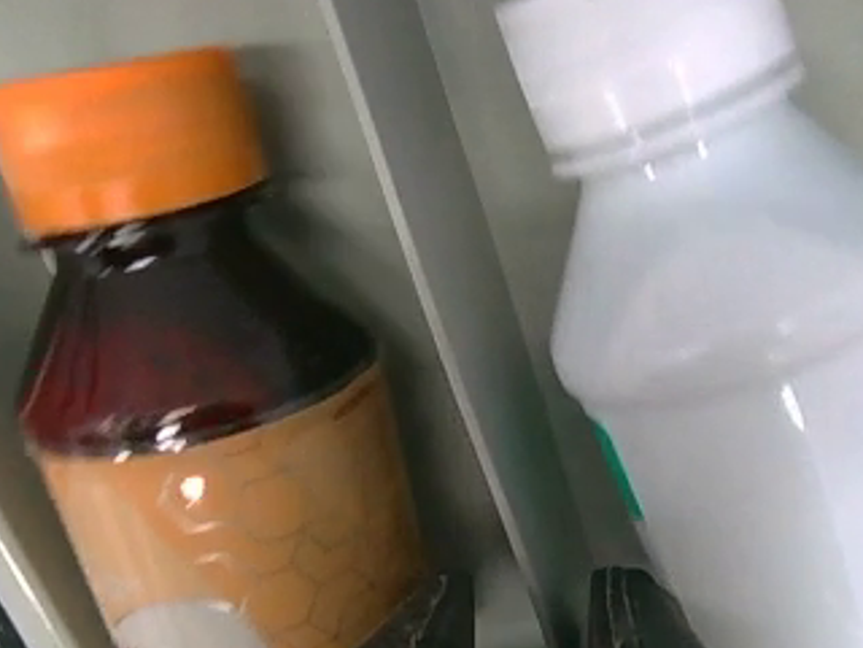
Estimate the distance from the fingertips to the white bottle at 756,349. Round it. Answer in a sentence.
The distance separating the white bottle at 756,349 from the fingertips is 2 in.
